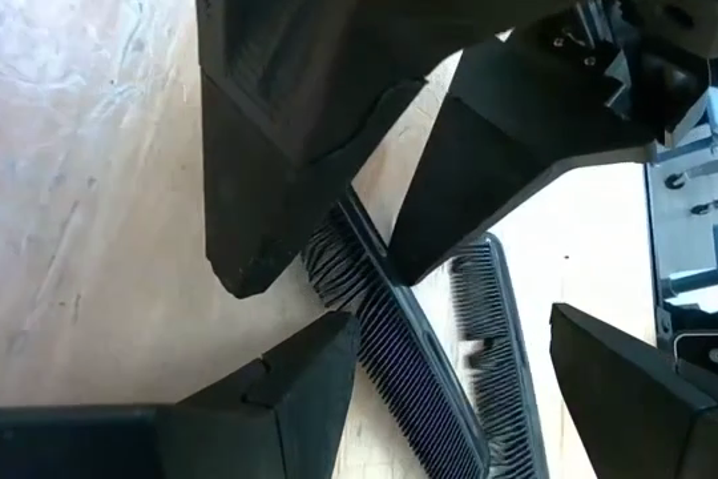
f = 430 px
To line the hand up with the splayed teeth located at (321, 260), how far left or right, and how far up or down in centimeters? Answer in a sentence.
Translate 3.2 centimetres left and 1.6 centimetres up.
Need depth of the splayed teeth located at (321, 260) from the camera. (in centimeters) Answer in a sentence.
It's 10.3 centimetres away.
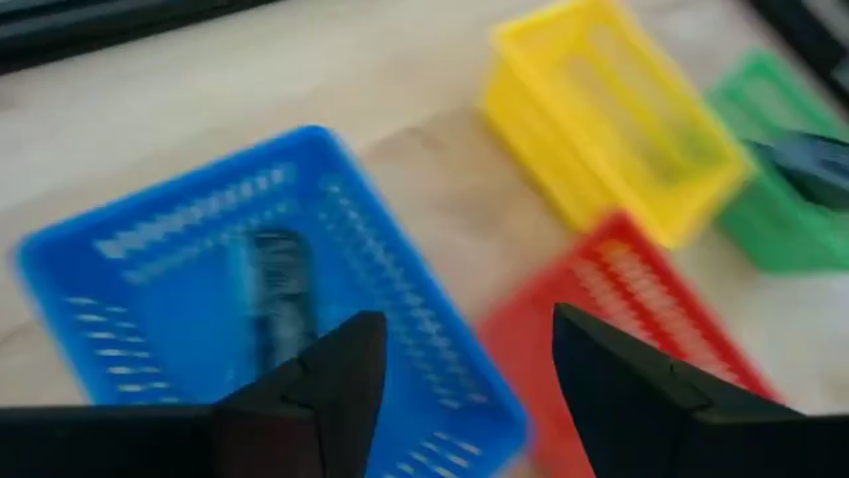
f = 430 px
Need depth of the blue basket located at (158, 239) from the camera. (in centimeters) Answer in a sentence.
It's 16.8 centimetres away.
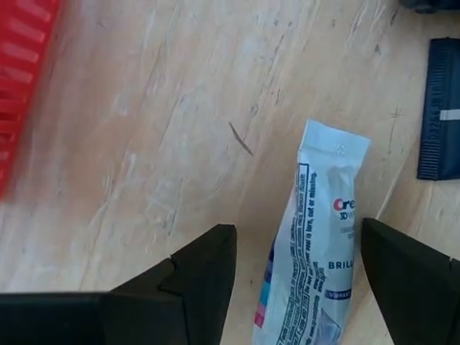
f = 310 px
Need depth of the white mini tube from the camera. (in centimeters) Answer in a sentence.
It's 9.2 centimetres away.
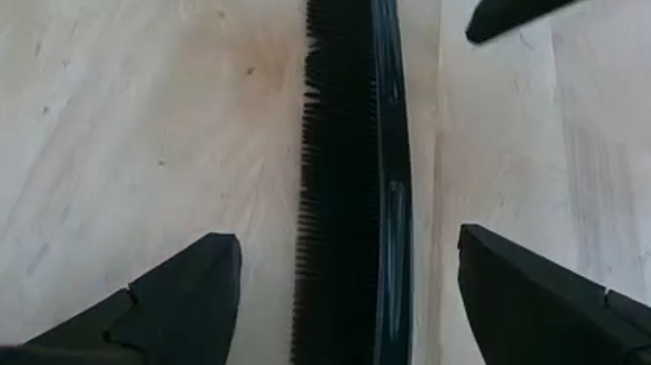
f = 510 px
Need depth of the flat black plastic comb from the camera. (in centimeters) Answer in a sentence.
It's 12.1 centimetres away.
